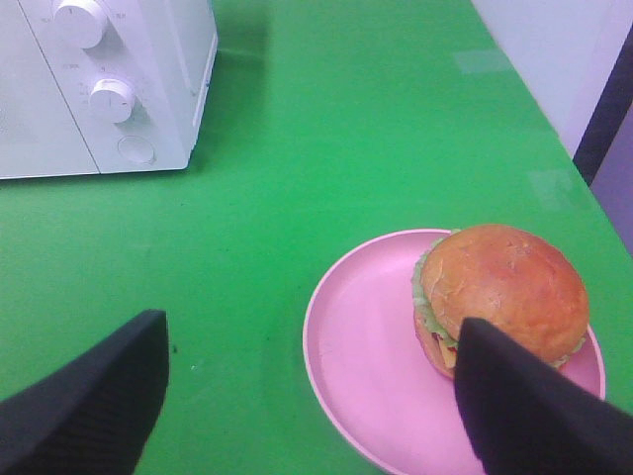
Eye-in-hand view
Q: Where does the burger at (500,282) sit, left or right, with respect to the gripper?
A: right
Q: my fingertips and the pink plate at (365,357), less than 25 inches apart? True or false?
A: True
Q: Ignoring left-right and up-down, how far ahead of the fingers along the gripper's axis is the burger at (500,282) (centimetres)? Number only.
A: 17.4
